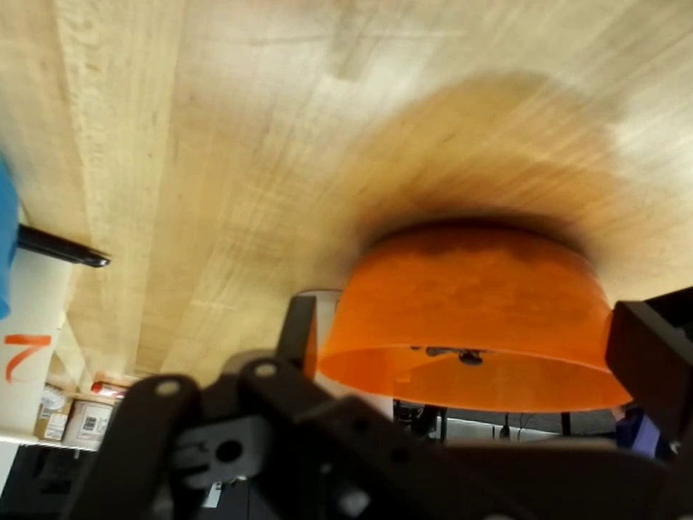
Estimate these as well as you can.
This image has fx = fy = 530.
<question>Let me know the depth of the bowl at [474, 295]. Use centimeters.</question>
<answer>About 16.9 cm</answer>
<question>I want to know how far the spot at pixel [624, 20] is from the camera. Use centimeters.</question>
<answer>About 10.2 cm</answer>
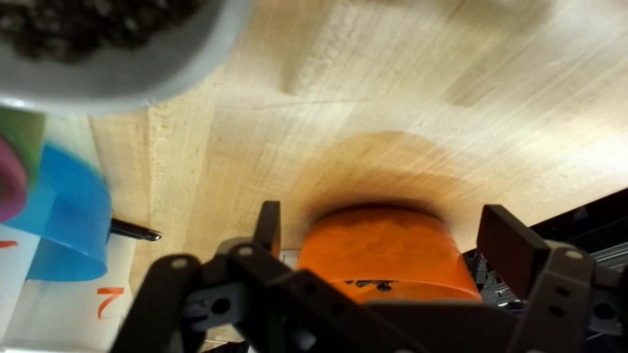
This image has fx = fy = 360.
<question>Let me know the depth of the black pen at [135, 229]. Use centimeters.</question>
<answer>About 27.5 cm</answer>
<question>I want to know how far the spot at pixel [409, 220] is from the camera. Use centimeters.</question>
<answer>About 21.4 cm</answer>
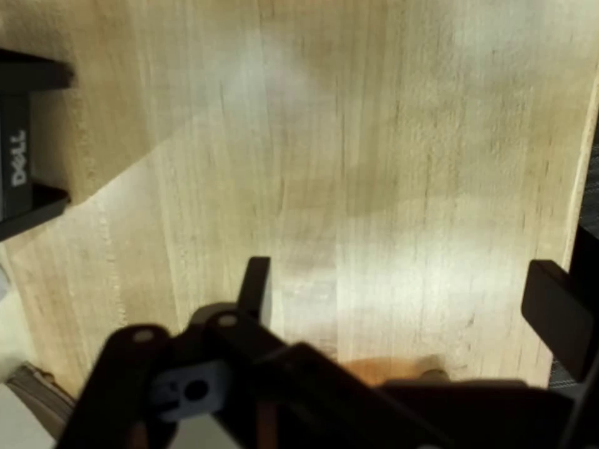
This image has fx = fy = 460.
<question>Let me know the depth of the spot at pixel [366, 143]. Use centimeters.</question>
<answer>About 19.1 cm</answer>
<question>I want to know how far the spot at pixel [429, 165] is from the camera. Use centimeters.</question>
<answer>About 19.2 cm</answer>
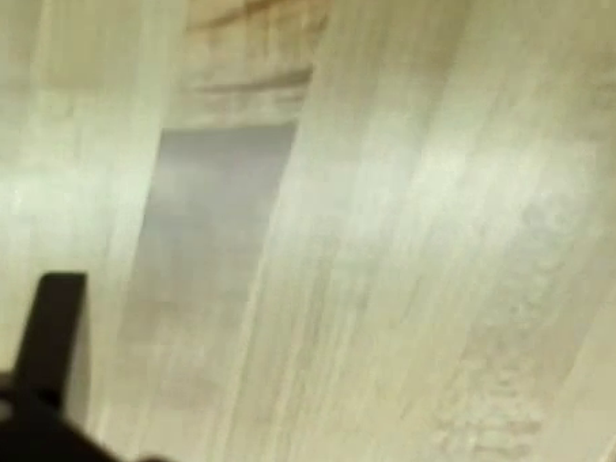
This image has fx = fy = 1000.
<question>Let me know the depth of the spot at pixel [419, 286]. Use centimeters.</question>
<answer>About 22.3 cm</answer>
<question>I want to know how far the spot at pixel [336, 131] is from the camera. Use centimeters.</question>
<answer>About 20.1 cm</answer>
